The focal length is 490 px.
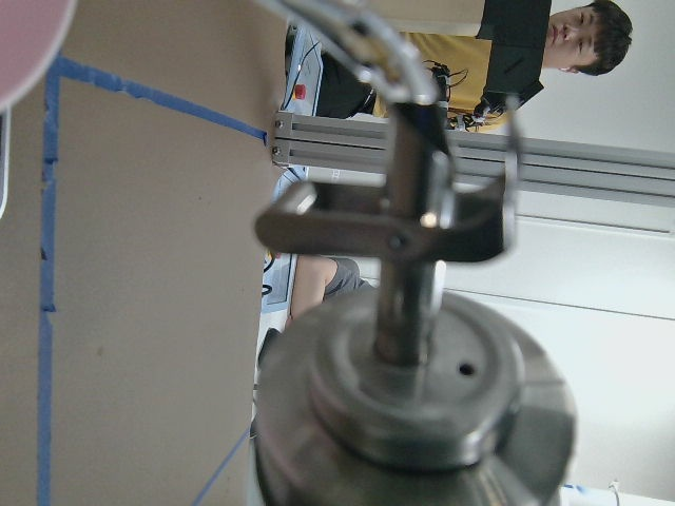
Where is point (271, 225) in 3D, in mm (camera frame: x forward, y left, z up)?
(137, 19, 7)

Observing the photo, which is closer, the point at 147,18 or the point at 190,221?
the point at 147,18

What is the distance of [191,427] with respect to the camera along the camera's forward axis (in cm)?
48.6

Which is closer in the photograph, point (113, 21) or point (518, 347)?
point (518, 347)

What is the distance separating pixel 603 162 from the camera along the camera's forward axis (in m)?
0.56

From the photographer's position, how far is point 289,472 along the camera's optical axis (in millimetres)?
122

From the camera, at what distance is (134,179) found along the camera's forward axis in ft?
1.08

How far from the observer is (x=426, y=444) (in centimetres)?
11.9

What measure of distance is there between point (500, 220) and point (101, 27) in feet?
0.86

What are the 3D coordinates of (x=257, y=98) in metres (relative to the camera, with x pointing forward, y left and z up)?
(0.551, 0.091, 0.173)

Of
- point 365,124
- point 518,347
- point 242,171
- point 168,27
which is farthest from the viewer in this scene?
point 365,124

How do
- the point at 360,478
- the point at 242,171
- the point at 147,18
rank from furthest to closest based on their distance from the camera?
the point at 242,171 → the point at 147,18 → the point at 360,478

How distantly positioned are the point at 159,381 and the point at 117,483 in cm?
8.0

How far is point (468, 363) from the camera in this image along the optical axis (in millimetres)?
136

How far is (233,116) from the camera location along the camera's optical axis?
489 millimetres

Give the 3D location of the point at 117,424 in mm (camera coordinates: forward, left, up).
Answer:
(350, 159, -124)

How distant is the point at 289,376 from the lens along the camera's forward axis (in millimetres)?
141

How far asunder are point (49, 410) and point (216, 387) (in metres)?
0.28

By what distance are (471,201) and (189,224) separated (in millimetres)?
336

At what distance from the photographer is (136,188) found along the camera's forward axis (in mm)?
335

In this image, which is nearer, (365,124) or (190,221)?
(190,221)

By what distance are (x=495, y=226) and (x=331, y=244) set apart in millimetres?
42

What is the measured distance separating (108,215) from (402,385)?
0.809ft
